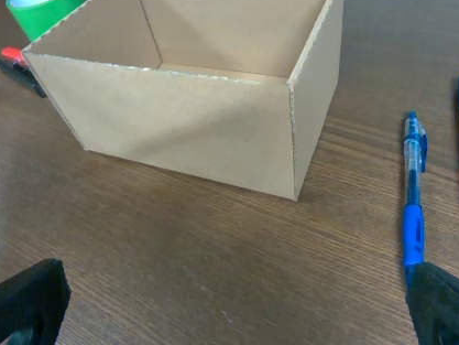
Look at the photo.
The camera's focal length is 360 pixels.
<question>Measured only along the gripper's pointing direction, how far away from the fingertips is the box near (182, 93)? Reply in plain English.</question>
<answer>The forward offset of the box near (182, 93) from the gripper's fingertips along the gripper's axis is 133 mm.</answer>
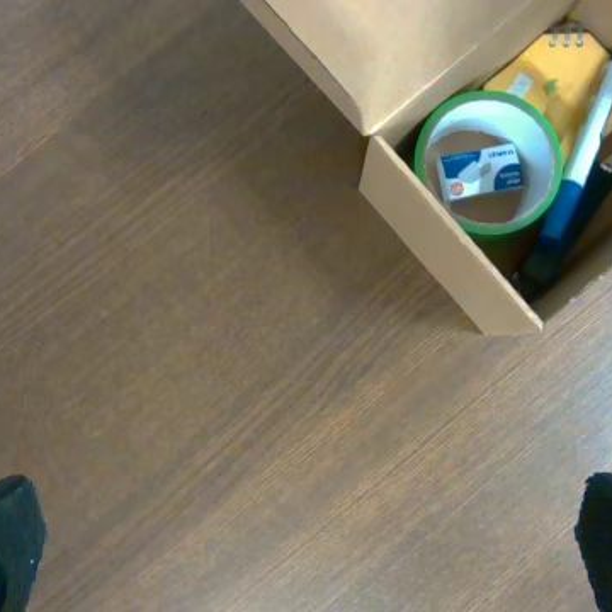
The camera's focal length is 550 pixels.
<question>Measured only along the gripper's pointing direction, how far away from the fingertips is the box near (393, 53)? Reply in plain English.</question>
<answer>The forward offset of the box near (393, 53) from the gripper's fingertips along the gripper's axis is 246 mm.</answer>
